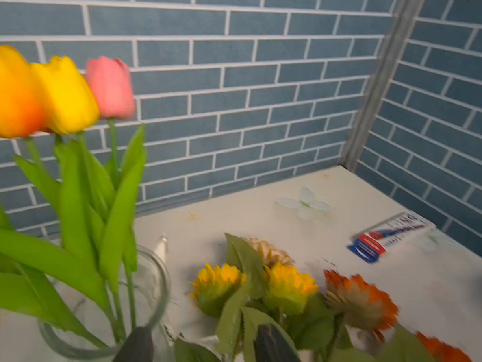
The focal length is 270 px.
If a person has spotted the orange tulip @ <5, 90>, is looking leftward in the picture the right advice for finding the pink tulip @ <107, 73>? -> no
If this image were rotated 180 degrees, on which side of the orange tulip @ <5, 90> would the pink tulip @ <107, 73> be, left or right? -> left
